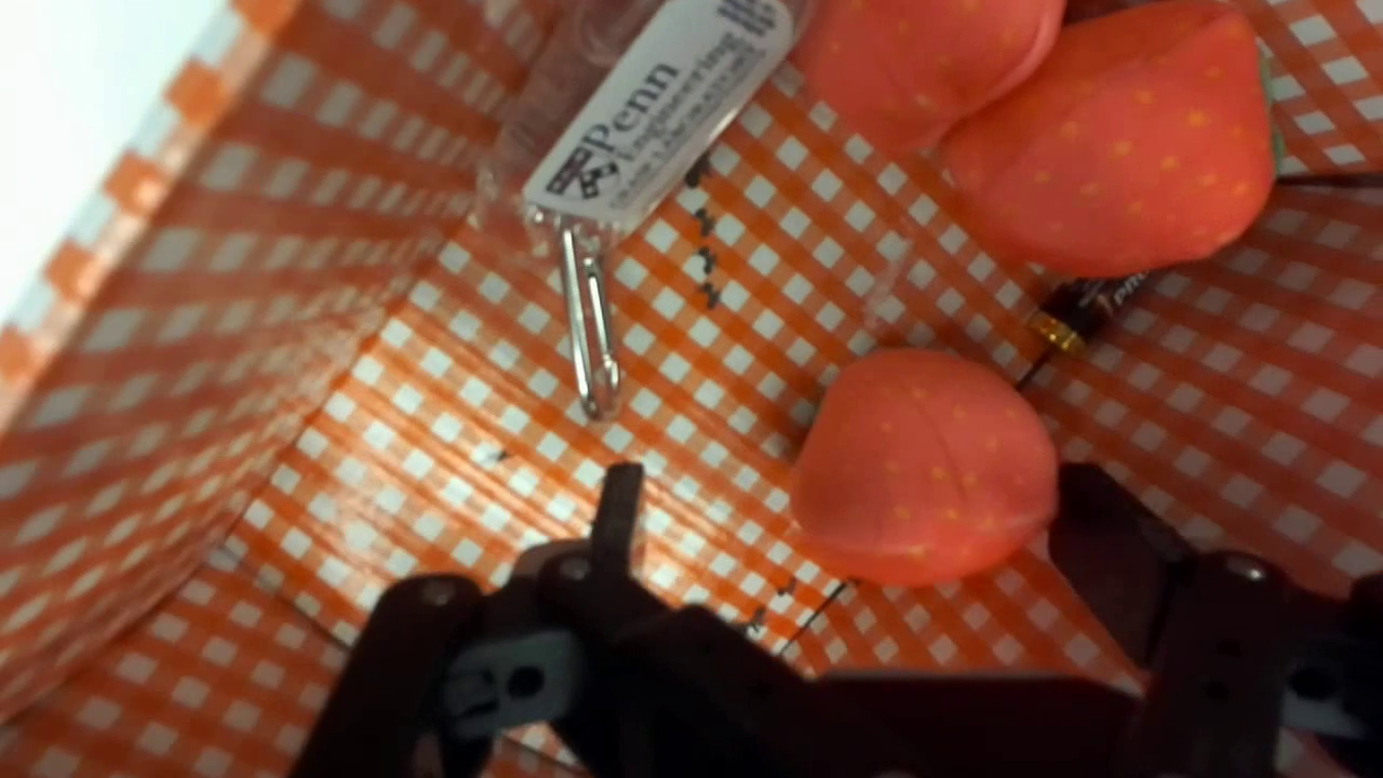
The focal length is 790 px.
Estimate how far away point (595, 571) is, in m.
0.116
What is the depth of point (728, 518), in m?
0.198
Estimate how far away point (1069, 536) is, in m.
0.152
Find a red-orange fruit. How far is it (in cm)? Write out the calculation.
Position in the image: (924, 470)
Opposite edges: (795, 464), (1056, 471)
Size in the image = √((1056 − 795)² + (471 − 464)²) = 261 px
Physical size ≈ 4.9 cm
Depth = focal length × physical size ÷ size in the image = 790 × 4.9 ÷ 261 = 14.8 cm
